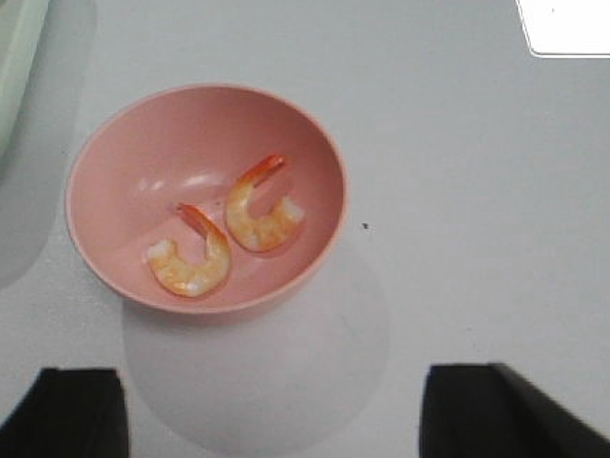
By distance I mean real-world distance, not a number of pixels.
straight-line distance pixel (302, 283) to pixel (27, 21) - 23 cm.
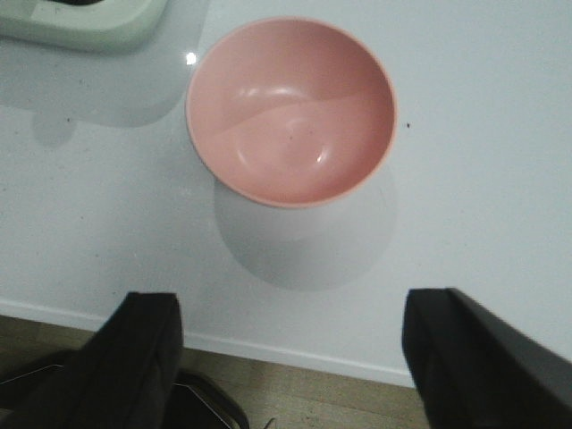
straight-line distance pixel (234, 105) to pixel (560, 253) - 27 cm.
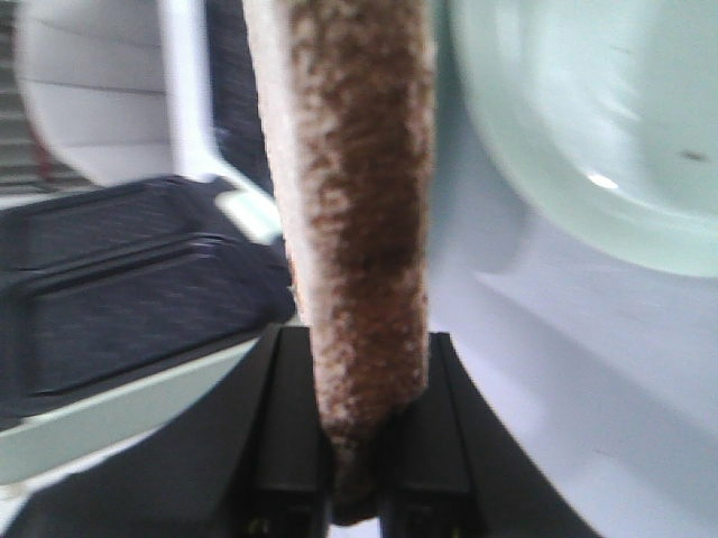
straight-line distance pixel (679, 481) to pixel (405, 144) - 21 cm.
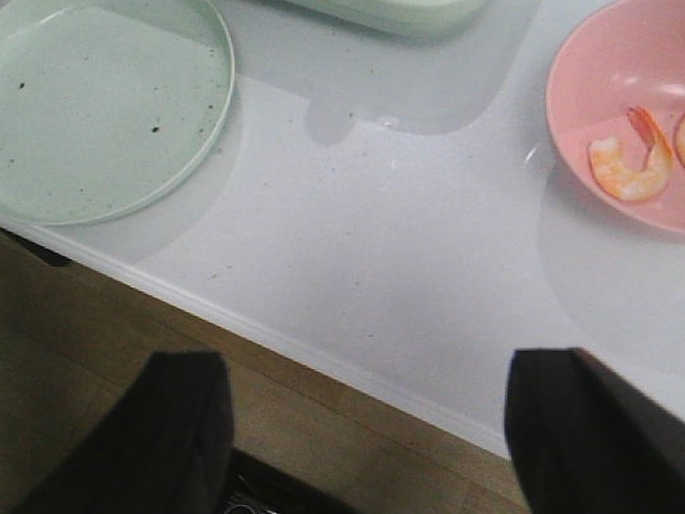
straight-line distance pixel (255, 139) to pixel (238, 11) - 10 cm.
